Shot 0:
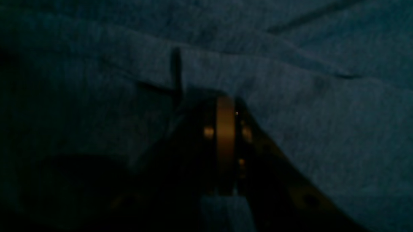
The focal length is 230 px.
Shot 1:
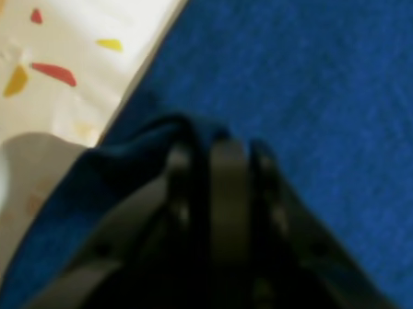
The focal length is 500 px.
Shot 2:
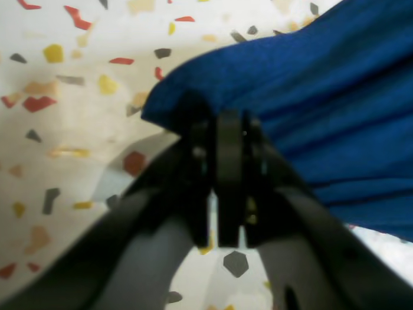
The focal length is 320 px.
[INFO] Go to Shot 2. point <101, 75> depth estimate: 20.3 cm
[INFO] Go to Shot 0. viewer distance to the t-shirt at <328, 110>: 12.3 cm
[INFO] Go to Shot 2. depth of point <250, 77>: 17.9 cm
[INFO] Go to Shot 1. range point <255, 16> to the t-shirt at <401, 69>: 7.4 cm
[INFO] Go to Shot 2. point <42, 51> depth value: 19.9 cm
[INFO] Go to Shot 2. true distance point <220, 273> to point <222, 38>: 15.0 cm
